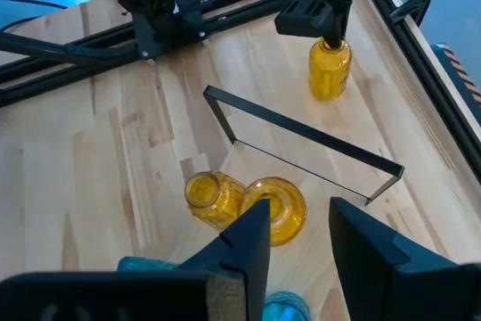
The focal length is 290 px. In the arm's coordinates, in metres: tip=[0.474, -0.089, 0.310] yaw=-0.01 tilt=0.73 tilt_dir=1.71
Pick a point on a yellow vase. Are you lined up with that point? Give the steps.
Yellow vase: pixel (273, 188)
Going straight down, the gripper lands at: (309, 251)
Gap right in the image ≈ -0.032 m
Gap up in the image ≈ 0.054 m
Image right, in the arm's axes = (cos(yaw), sin(yaw)) = (cos(-0.01), sin(-0.01)) = (1.000, -0.010)
Image up, in the arm's axes = (-sin(yaw), cos(yaw)) = (0.010, 1.000)
Move = gap right × image right + gap up × image up = -0.032 × (1.000, -0.010) + 0.054 × (0.010, 1.000) = (-0.031, 0.054) m
New position = tip + move = (0.474, -0.089) + (-0.031, 0.054) = (0.443, -0.035) m
Length of the move = √((-0.031)² + 0.054²) = 0.062 m
Lined up (within 0.02 m)? 0.062 ≥ 0.02, so no
